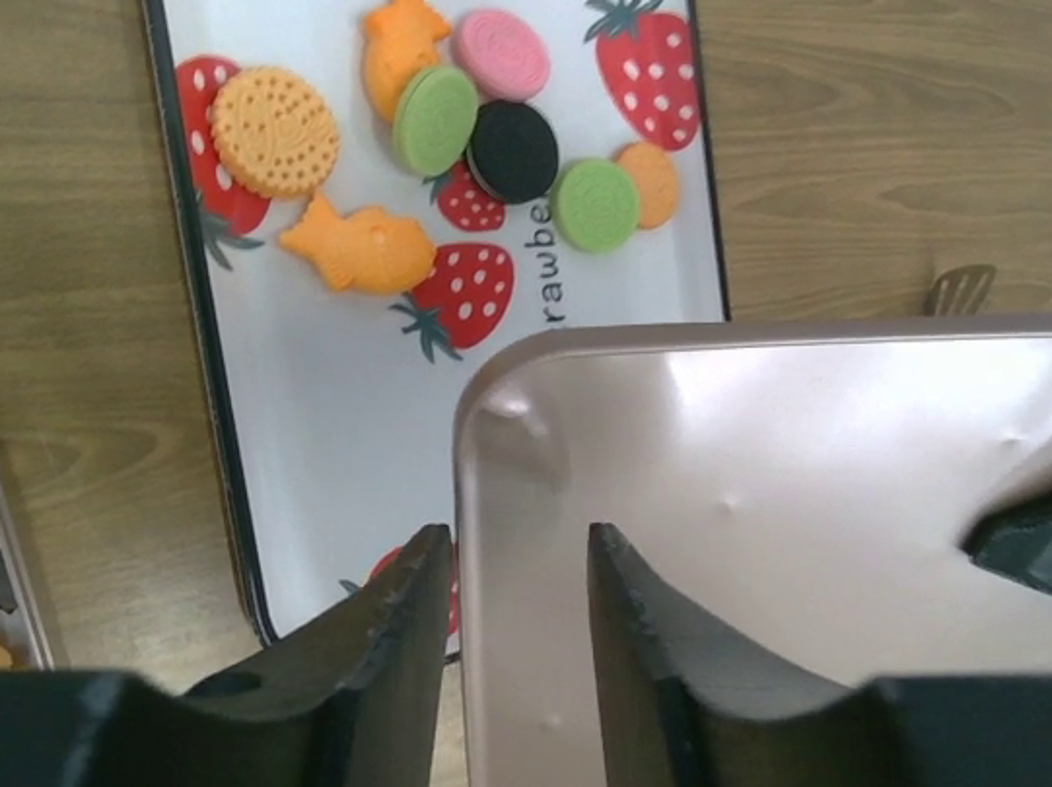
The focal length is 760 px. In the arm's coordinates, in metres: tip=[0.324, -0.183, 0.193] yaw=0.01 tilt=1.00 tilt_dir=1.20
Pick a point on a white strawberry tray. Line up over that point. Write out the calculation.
White strawberry tray: pixel (335, 389)
Spot straight below the gripper: (490, 538)
Gap right in the image ≈ 0.014 m, after correcting for the viewing angle (in raw pixels, the point is left of the landing spot)
Gap up in the image ≈ 0.048 m
Image right, in the arm's axes = (cos(yaw), sin(yaw)) = (cos(0.01), sin(0.01)) = (1.000, 0.010)
Image up, in the arm's axes = (-sin(yaw), cos(yaw)) = (-0.010, 1.000)
Move = gap right * image right + gap up * image up = 0.014 * (1.000, 0.010) + 0.048 * (-0.010, 1.000) = (0.014, 0.048) m
Goal = tip + move = (0.324, -0.183) + (0.014, 0.048) = (0.338, -0.135) m
Distance to move = sqrt(0.014^2 + 0.048^2) = 0.050 m
Lined up before the move (within 0.02 m)? 0.050 >= 0.02, so no
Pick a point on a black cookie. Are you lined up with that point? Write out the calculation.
Black cookie: pixel (512, 150)
Spot straight below the gripper: (490, 538)
Gap right in the image ≈ 0.092 m
Gap up in the image ≈ 0.158 m
Image right, in the arm's axes = (cos(yaw), sin(yaw)) = (cos(0.01), sin(0.01)) = (1.000, 0.010)
Image up, in the arm's axes = (-sin(yaw), cos(yaw)) = (-0.010, 1.000)
Move = gap right * image right + gap up * image up = 0.092 * (1.000, 0.010) + 0.158 * (-0.010, 1.000) = (0.090, 0.159) m
Goal = tip + move = (0.324, -0.183) + (0.090, 0.159) = (0.414, -0.024) m
Distance to move = sqrt(0.090^2 + 0.159^2) = 0.183 m
Lined up (within 0.02 m)? 0.183 >= 0.02, so no
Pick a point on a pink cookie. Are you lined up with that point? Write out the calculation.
Pink cookie: pixel (500, 49)
Spot straight below the gripper: (490, 538)
Gap right in the image ≈ 0.084 m
Gap up in the image ≈ 0.201 m
Image right, in the arm's axes = (cos(yaw), sin(yaw)) = (cos(0.01), sin(0.01)) = (1.000, 0.010)
Image up, in the arm's axes = (-sin(yaw), cos(yaw)) = (-0.010, 1.000)
Move = gap right * image right + gap up * image up = 0.084 * (1.000, 0.010) + 0.201 * (-0.010, 1.000) = (0.082, 0.202) m
Goal = tip + move = (0.324, -0.183) + (0.082, 0.202) = (0.406, 0.019) m
Distance to move = sqrt(0.082^2 + 0.202^2) = 0.218 m
Lined up (within 0.02 m)? 0.218 >= 0.02, so no
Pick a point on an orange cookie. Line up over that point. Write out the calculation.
Orange cookie: pixel (275, 127)
Spot straight below the gripper: (490, 538)
Gap right in the image ≈ -0.014 m
Gap up in the image ≈ 0.145 m
Image right, in the arm's axes = (cos(yaw), sin(yaw)) = (cos(0.01), sin(0.01)) = (1.000, 0.010)
Image up, in the arm's axes = (-sin(yaw), cos(yaw)) = (-0.010, 1.000)
Move = gap right * image right + gap up * image up = -0.014 * (1.000, 0.010) + 0.145 * (-0.010, 1.000) = (-0.015, 0.145) m
Goal = tip + move = (0.324, -0.183) + (-0.015, 0.145) = (0.309, -0.038) m
Distance to move = sqrt((-0.015)^2 + 0.145^2) = 0.146 m
Lined up before the move (within 0.02 m)? 0.146 >= 0.02, so no
